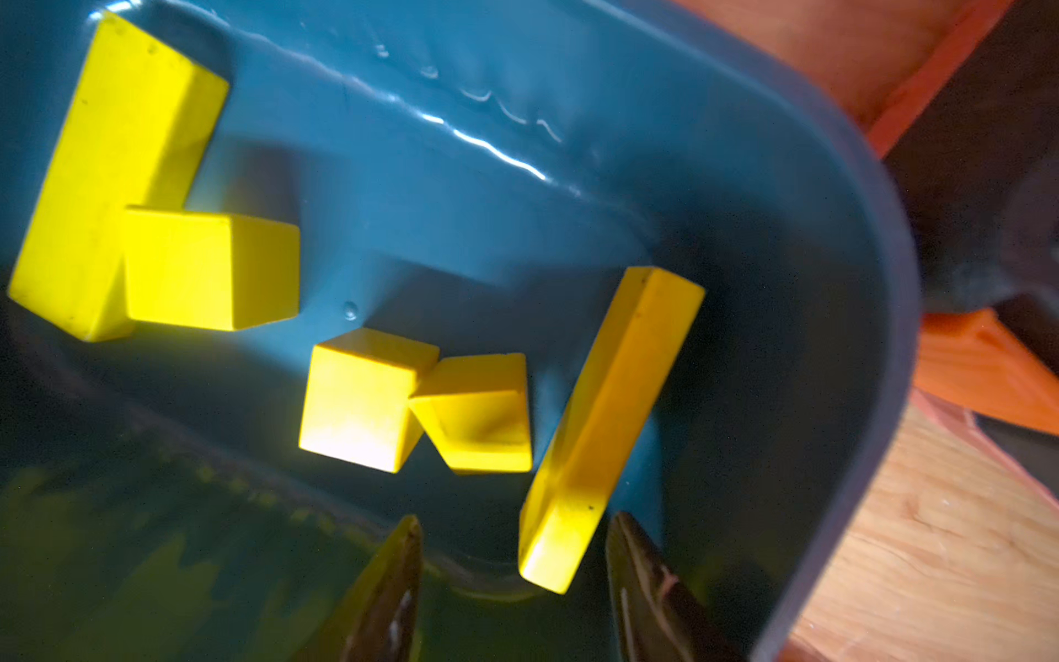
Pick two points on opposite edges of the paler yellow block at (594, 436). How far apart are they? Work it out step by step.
Real size ~ 8.8 cm
Edges: (529, 580), (669, 273)
Size in pixels = sqrt((669 - 529)**2 + (580 - 273)**2) = 337 px
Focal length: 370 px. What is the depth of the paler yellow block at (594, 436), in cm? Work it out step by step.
Depth = focal length * real size / size in pixels = 370 * 8.8 / 337 = 9.7 cm
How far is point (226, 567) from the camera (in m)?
0.11
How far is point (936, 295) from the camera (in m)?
0.08
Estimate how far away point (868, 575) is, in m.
0.14
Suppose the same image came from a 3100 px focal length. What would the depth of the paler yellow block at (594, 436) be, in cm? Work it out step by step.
Depth = focal length * real size / size in pixels = 3100 * 8.8 / 337 = 80.9 cm
